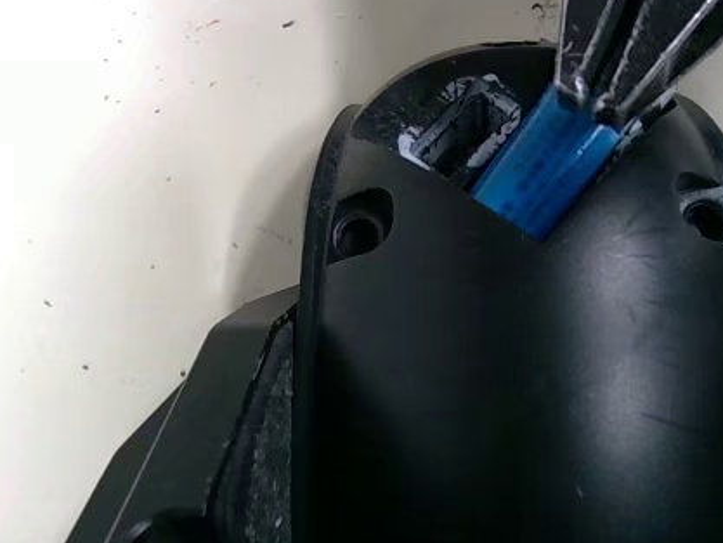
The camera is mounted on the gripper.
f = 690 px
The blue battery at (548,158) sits 7.7 cm from the camera.
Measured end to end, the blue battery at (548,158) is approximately 1.5 cm.
